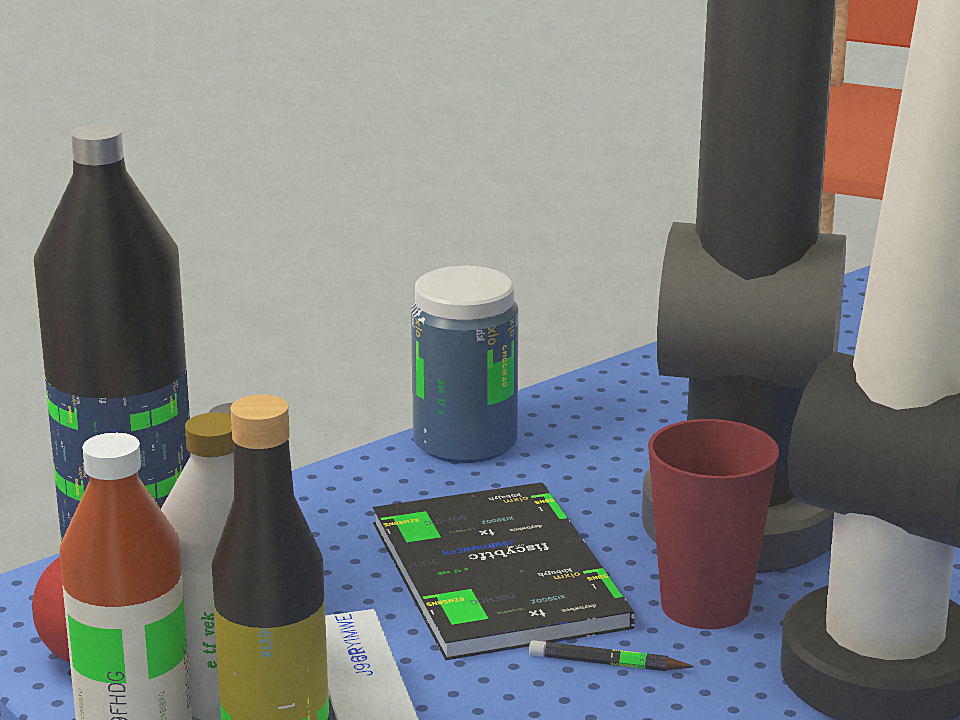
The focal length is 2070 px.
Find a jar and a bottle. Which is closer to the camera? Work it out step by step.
Jar: at (464, 364), depth ≈ 148.4 cm
Bottle: at (123, 594), depth ≈ 111.0 cm
Compare the depths: 111.0 < 148.4
Answer: bottle
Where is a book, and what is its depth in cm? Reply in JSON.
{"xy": [500, 570], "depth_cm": 135.6}
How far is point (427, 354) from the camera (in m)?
1.492
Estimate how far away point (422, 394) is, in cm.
151.0
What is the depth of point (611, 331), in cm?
345.6
